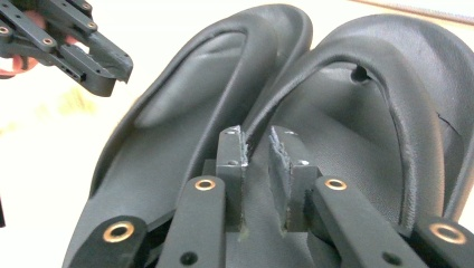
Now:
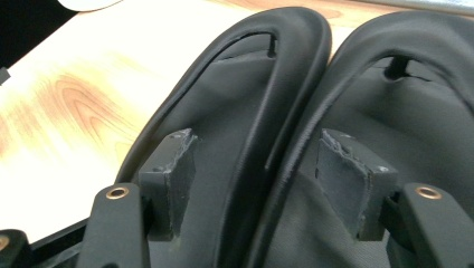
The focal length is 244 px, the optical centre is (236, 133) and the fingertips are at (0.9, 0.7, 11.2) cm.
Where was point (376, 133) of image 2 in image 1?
[333, 132]
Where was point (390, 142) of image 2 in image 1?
[344, 141]
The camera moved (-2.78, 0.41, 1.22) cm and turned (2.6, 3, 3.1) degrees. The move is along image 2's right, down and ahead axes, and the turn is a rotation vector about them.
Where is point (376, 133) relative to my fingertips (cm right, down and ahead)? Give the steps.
Same point in image 1: (333, 132)
Lens distortion: small
Without the rotation = (333, 132) rotated by (-2.6, -3, -3.1) degrees = (319, 138)
Parallax in x = 319 − 376 = -57 px
Pixels from centre = 319 − 236 = 83 px
Depth = (focal length × move right − pixels from centre × move ahead) / parallax = (244 × (-2.78) − 83 × 1.22) / (-57) = (-678.32 − 101.26) / (-57) = -779.58 / (-57) = 13.7 cm
Right of the camera = (x − centre x) × depth / focal length = (376 − 236) × 13.7 / 244 = 7.9 cm
Down from the camera = (y − centre y) × depth / focal length = (133 − 133) × 13.7 / 244 = 0.0 cm
Offset = (right, down, depth) − fingertips = (7.9, 0.0, 13.7) − (0.9, 0.7, 11.2) = (7.0, -0.7, 2.5) cm
Between the fingers? no
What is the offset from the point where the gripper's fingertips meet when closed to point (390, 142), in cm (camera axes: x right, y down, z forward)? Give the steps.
Same point in image 1: (344, 141)
Lens distortion: small
Without the rotation = (344, 141) rotated by (-2.6, -3, -3.1) degrees = (330, 146)
Parallax in x = 330 − 390 = -60 px
Pixels from centre = 330 − 236 = 94 px
Depth = (focal length × move right − pixels from centre × move ahead) / parallax = (244 × (-2.78) − 94 × 1.22) / (-60) = (-678.32 − 114.68) / (-60) = -793 / (-60) = 13.2 cm
Right of the camera = (x − centre x) × depth / focal length = (390 − 236) × 13.2 / 244 = 8.3 cm
Down from the camera = (y − centre y) × depth / focal length = (142 − 133) × 13.2 / 244 = 0.5 cm
Offset = (right, down, depth) − fingertips = (8.3, 0.5, 13.2) − (0.9, 0.7, 11.2) = (7.4, -0.2, 2.0) cm
Between the fingers? no
